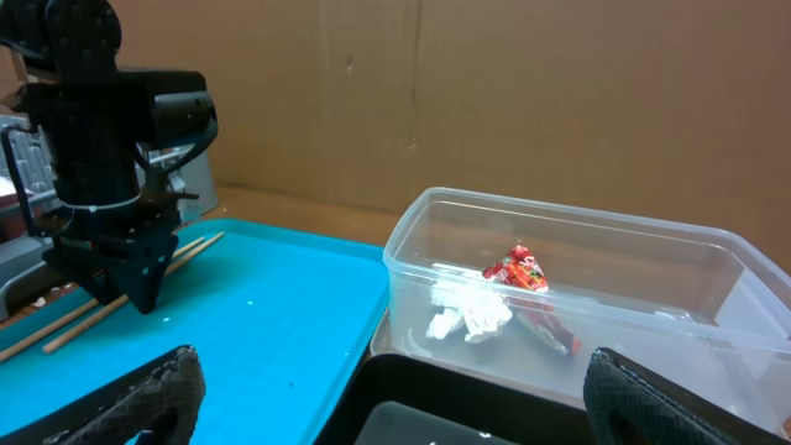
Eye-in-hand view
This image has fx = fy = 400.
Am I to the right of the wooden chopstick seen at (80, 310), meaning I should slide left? Yes.
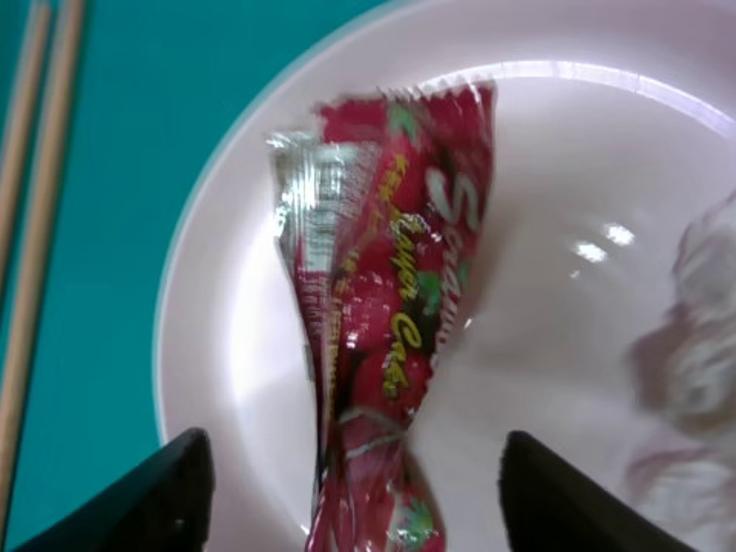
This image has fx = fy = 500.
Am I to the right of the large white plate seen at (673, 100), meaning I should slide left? No.
